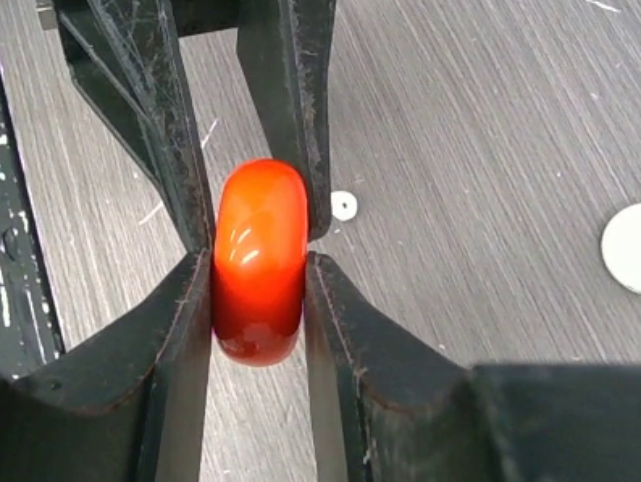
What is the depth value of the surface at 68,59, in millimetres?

About 176 mm from the camera.

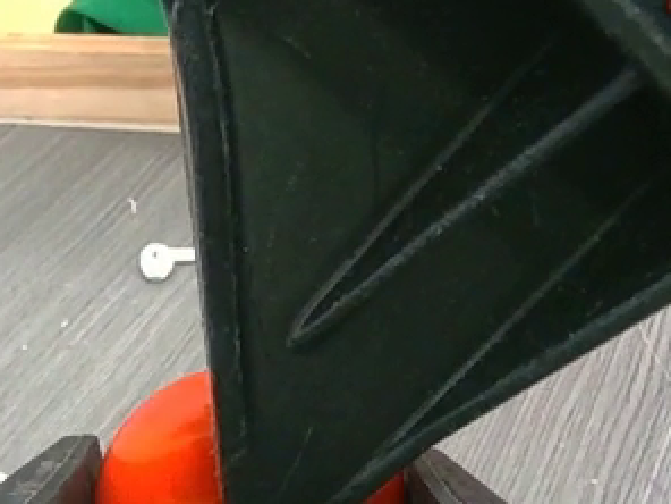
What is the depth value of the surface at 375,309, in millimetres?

About 105 mm from the camera.

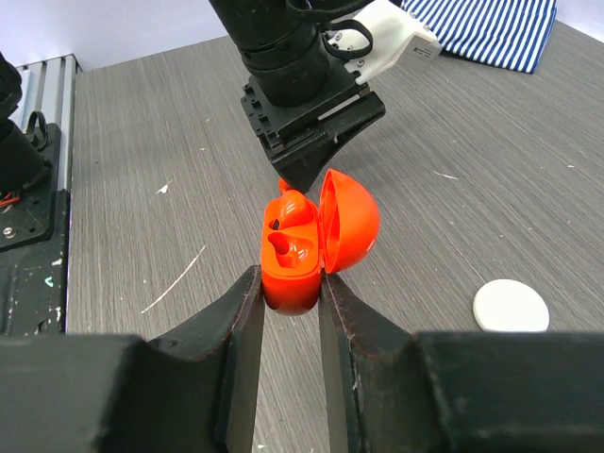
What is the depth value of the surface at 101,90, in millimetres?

About 536 mm from the camera.

